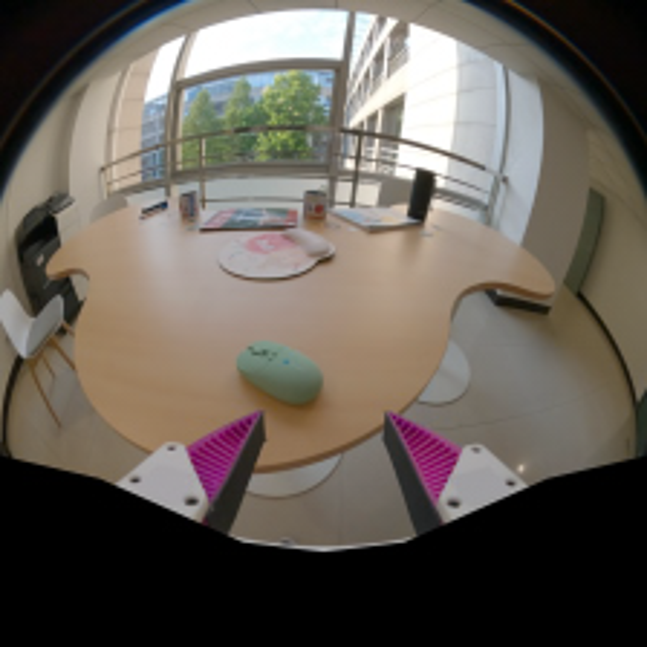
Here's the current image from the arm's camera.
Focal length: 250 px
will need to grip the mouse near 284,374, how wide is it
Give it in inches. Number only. 2.0
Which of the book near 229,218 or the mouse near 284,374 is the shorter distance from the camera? mouse
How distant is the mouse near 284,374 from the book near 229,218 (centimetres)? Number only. 63.3
